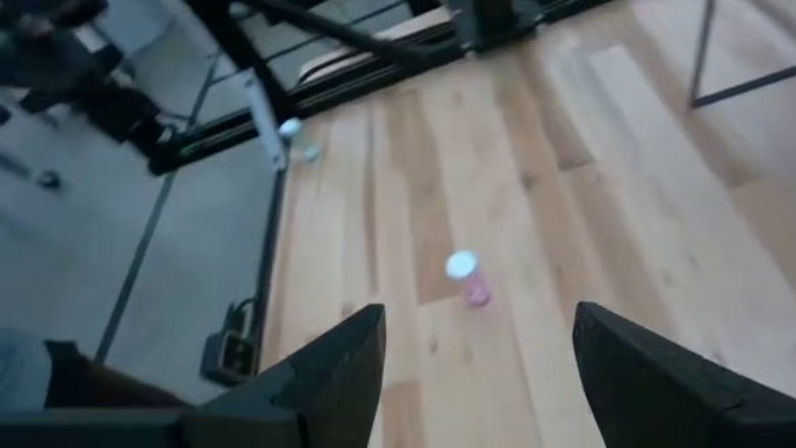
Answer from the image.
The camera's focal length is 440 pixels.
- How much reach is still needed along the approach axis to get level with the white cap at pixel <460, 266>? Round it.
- 26cm
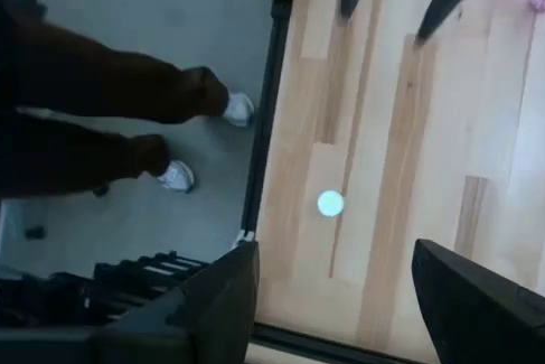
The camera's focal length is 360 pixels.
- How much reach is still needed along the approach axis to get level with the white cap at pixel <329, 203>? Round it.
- 25cm
